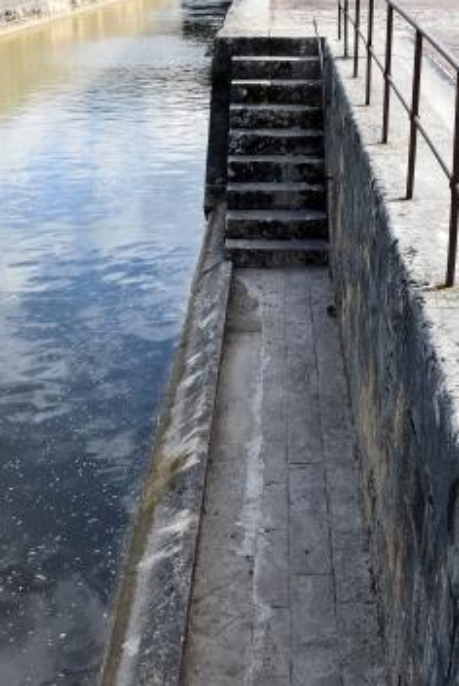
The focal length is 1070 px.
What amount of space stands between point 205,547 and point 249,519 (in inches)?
13.3

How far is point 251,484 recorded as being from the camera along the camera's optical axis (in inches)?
237

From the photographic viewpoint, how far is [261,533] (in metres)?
5.51

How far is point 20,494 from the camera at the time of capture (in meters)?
7.65

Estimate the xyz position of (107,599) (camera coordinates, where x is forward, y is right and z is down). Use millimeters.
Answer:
(6412, -744, 1566)

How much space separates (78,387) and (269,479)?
12.5 ft

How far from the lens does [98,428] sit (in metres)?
8.72

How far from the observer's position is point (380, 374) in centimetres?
506

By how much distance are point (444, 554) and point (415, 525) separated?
0.58 m

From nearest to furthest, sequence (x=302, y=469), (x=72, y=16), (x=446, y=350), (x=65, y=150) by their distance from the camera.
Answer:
(x=446, y=350), (x=302, y=469), (x=65, y=150), (x=72, y=16)

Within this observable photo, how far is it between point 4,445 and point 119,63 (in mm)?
22348

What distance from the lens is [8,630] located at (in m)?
6.12

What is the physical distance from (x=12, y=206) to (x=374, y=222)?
34.3 ft

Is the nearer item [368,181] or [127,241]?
[368,181]

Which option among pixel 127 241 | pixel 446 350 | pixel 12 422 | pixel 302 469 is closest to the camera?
pixel 446 350

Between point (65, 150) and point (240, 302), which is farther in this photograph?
point (65, 150)

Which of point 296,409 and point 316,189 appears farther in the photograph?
point 316,189

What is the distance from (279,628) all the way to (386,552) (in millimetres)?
650

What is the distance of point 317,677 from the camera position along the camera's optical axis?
14.3 feet

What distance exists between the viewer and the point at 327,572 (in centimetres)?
511

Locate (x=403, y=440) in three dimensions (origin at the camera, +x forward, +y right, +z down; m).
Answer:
(4.11, 0.67, 0.38)

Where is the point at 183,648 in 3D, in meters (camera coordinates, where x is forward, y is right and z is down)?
(4.59, -0.20, 1.34)

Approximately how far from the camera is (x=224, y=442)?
21.7 feet
